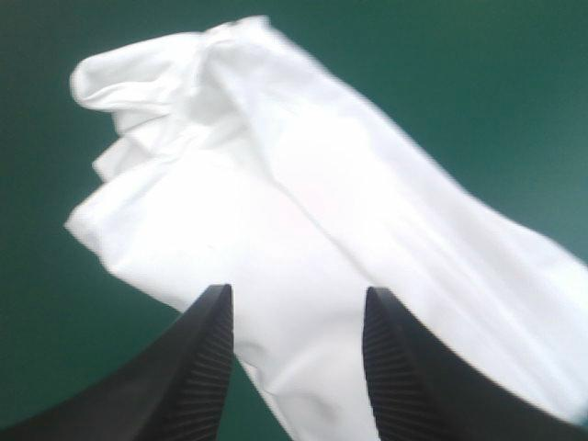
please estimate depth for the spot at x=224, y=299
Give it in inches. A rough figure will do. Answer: Maybe 4in.
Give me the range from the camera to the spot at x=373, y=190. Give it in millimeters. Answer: It's 236mm away.
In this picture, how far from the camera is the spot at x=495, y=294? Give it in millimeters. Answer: Around 202mm.
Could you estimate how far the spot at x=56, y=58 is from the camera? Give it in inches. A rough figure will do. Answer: It's roughly 16in from the lens.
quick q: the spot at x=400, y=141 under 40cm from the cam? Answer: yes
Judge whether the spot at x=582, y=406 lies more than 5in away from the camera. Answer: yes
